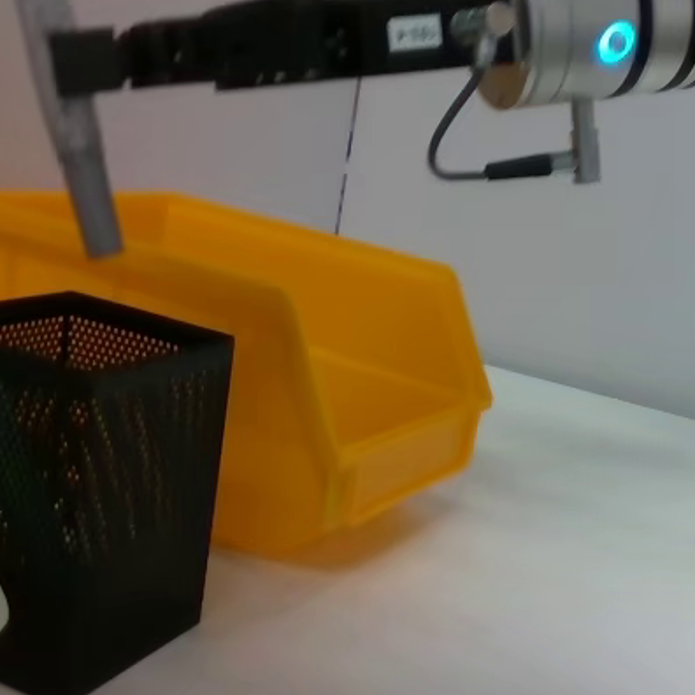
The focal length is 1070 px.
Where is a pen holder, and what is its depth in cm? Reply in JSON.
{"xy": [86, 404], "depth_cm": 30.9}
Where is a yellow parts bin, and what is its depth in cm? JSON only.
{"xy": [358, 401], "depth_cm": 55.1}
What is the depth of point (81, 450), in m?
0.31
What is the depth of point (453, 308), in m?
0.53
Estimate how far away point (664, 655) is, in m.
0.44
